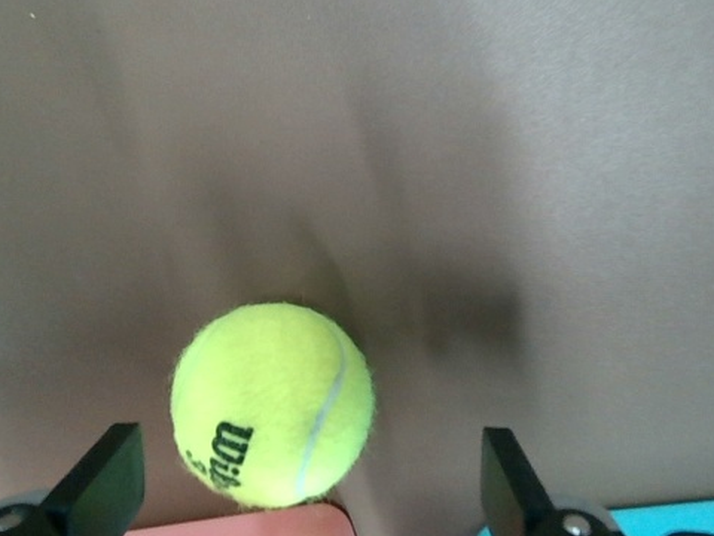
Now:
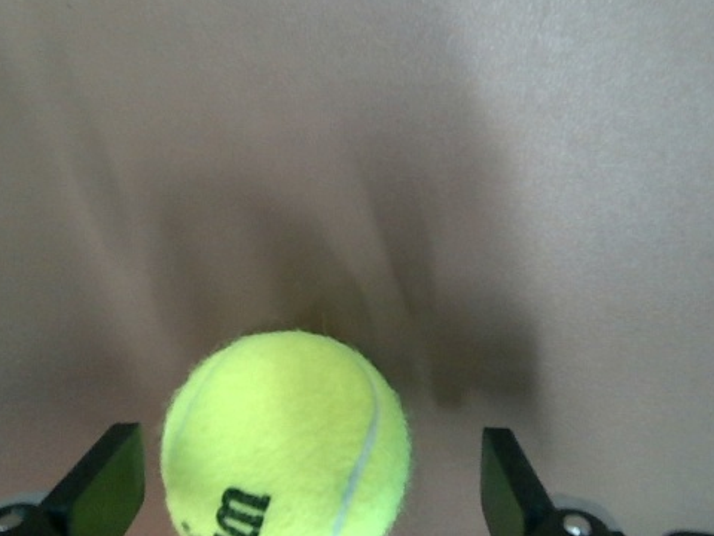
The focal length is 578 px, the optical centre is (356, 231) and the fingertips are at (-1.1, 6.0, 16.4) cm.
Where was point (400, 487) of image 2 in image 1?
[363, 429]
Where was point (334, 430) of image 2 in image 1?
[305, 380]
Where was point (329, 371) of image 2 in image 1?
[304, 334]
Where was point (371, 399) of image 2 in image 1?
[338, 358]
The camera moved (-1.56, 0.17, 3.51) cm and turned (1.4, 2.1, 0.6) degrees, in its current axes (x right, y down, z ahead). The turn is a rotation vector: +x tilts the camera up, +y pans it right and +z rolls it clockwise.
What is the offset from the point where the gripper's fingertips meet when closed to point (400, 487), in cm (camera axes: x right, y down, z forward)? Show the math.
In image 1: (363, 429)
Lens distortion: small
With the camera's turn undone = (363, 429) rotated by (-1.4, -2.1, -0.6) degrees = (344, 445)
Shift in x = 344 - 400 = -56 px
Pixels from centre = 344 - 356 = -12 px
Depth = (focal length × move right - pixels from centre × move ahead) / shift = (578 × (-1.56) - (-12) × 3.51) / (-56) = (-901.68 - (-42.12)) / (-56) = -859.56 / (-56) = 15.3 cm
Right of the camera = (x - centre x) × depth / focal length = (400 - 356) × 15.3 / 578 = 1.2 cm
Down from the camera = (y - centre y) × depth / focal length = (487 - 231) × 15.3 / 578 = 6.8 cm
Offset = (right, down, depth) - fingertips = (1.2, 6.8, 15.3) - (-1.1, 6.0, 16.4) = (2.3, 0.8, -1.1) cm
Between the fingers? maybe
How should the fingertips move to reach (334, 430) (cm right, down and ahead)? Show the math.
In image 1: (305, 380)
Lens distortion: small
With the camera's turn undone = (305, 380) rotated by (-1.4, -2.1, -0.6) degrees = (285, 396)
Shift in x = 285 - 334 = -49 px
Pixels from centre = 285 - 356 = -71 px
Depth = (focal length × move right - pixels from centre × move ahead) / shift = (578 × (-1.56) - (-71) × 3.51) / (-49) = (-901.68 - (-249.21)) / (-49) = -652.47 / (-49) = 13.3 cm
Right of the camera = (x - centre x) × depth / focal length = (334 - 356) × 13.3 / 578 = -0.5 cm
Down from the camera = (y - centre y) × depth / focal length = (430 - 231) × 13.3 / 578 = 4.6 cm
Offset = (right, down, depth) - fingertips = (-0.5, 4.6, 13.3) - (-1.1, 6.0, 16.4) = (0.6, -1.4, -3.1) cm
Between the fingers? maybe
